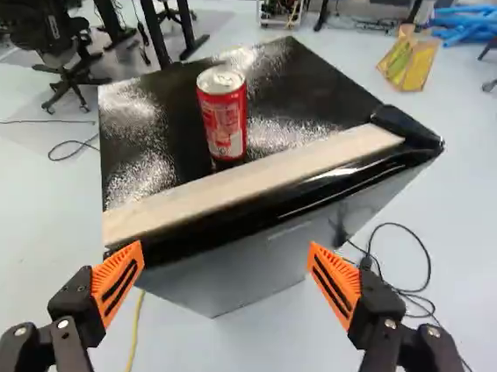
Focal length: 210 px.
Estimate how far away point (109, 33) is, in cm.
262.6
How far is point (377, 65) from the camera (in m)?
1.855
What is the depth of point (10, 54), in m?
2.762
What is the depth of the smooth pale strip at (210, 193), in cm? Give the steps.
True size ≈ 42.7 cm
Opposite edges: (103, 231), (388, 132)
Apparent size = √((388 − 103)² + (231 − 132)²) = 302 px
Distance = focal length × true size ÷ apparent size = 210 × 42.7 ÷ 302 = 29.7 cm
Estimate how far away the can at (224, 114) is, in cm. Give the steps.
True size ≈ 5.3 cm
Opposite edges: (202, 114), (246, 114)
Apparent size = 246 − 202 = 44 px
Distance = focal length × true size ÷ apparent size = 210 × 5.3 ÷ 44 = 25.3 cm
